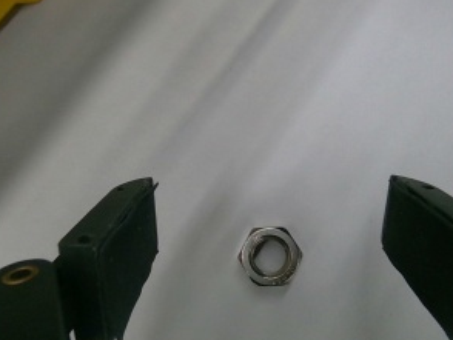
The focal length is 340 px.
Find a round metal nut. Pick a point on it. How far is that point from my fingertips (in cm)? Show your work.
Where the fingertips would meet: at (264, 200), depth ≈ 11.4 cm
Round metal nut: at (268, 234), depth ≈ 12.5 cm
Forward = object depth − fingertip depth = 12.5 − 11.4 = 1.1 cm
Right of the fingertips ≈ 0.2 cm
Down from the fingertips ≈ 1.3 cm
Straight-line distance = √(forward² + right² + down²) = √(1.1² + 0.2² + 1.3²) = 1.7 cm
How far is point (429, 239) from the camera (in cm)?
7.9
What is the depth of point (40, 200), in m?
0.140
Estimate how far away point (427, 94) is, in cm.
14.1
